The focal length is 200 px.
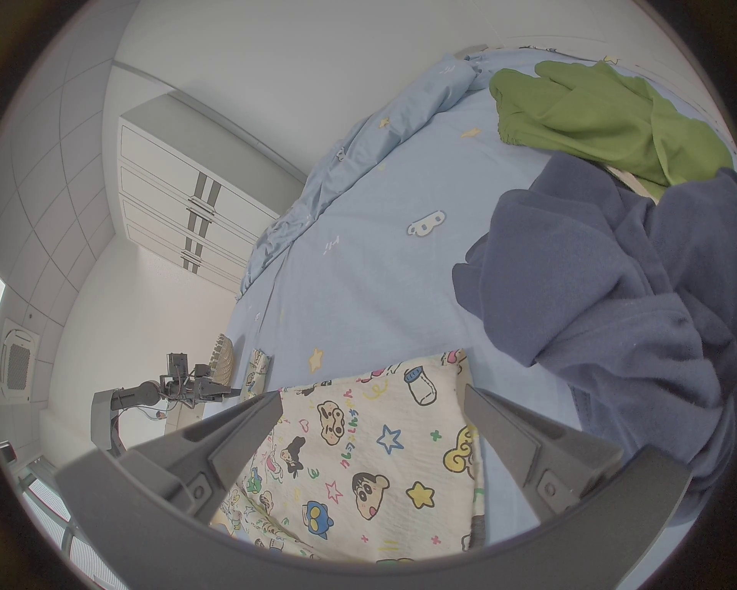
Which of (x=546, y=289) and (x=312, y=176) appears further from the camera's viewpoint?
(x=312, y=176)

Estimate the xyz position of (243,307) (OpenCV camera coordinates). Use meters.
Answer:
(-0.646, 0.060, 0.941)

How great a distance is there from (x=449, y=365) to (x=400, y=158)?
0.42 meters

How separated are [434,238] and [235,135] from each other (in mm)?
1864

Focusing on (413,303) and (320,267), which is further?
(320,267)

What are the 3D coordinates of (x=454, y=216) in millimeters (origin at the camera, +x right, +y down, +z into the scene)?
(98, -89, 205)

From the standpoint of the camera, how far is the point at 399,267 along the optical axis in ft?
0.77

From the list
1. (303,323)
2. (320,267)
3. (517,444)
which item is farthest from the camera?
(320,267)

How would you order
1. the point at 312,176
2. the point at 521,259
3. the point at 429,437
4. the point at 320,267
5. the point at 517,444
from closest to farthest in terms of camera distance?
the point at 517,444, the point at 521,259, the point at 429,437, the point at 320,267, the point at 312,176

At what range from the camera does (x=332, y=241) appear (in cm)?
41.7

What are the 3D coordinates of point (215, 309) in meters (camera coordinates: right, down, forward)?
(-1.906, 0.172, 2.124)

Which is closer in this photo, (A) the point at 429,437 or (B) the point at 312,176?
(A) the point at 429,437

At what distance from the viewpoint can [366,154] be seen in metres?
0.46

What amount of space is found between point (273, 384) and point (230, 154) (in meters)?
1.60

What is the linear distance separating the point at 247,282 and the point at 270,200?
24.63 inches

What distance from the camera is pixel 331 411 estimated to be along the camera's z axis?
0.20 metres

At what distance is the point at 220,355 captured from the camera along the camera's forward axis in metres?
0.55

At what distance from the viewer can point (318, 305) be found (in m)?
0.34

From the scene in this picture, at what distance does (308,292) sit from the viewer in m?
0.39

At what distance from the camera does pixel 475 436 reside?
0.342ft

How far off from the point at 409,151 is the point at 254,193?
1.25m

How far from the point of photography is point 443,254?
0.641ft

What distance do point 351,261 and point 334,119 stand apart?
4.722ft
